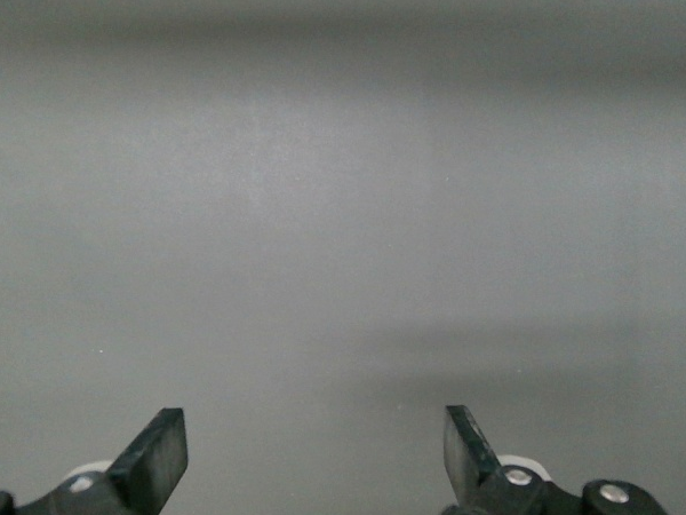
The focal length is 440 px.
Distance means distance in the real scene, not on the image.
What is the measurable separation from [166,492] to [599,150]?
57.8cm

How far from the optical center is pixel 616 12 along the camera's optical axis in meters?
0.520

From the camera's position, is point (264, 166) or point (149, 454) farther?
point (264, 166)

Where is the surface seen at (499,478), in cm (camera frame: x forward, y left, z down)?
(10.3, -3.7, 5.3)

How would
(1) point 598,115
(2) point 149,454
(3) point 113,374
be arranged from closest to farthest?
(2) point 149,454, (1) point 598,115, (3) point 113,374

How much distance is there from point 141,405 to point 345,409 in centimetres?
27.0

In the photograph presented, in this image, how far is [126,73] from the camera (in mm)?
542

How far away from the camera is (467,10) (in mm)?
525

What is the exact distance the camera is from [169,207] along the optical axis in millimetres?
554

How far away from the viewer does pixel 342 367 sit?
564mm

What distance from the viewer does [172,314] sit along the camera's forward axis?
0.565 meters

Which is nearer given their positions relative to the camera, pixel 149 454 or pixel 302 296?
pixel 149 454

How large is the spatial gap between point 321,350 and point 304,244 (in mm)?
137

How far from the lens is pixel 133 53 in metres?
0.540

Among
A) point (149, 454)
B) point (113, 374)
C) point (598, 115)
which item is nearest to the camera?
point (149, 454)

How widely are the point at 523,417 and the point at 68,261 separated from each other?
618mm

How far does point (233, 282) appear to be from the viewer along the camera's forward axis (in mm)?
559

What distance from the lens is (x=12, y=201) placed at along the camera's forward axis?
55.9cm

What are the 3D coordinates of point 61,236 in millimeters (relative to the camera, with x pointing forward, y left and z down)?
(561, 358, -27)

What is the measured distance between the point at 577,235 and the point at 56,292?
66.3 cm

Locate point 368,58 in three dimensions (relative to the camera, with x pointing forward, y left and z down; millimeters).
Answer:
(532, -31, -236)

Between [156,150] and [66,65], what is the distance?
0.485 feet
